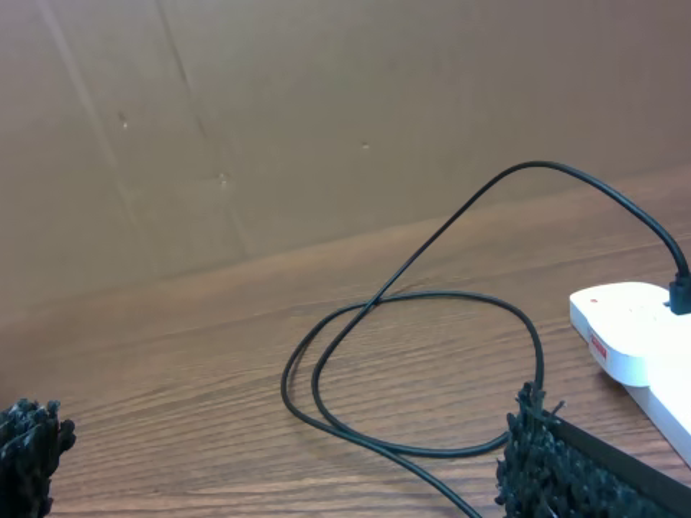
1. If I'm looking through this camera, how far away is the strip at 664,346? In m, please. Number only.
0.259
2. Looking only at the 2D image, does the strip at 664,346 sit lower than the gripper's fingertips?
no
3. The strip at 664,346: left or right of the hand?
right
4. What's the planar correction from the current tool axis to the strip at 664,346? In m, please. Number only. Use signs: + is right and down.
[0.211, 0.082]
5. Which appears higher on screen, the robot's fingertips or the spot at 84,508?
the robot's fingertips
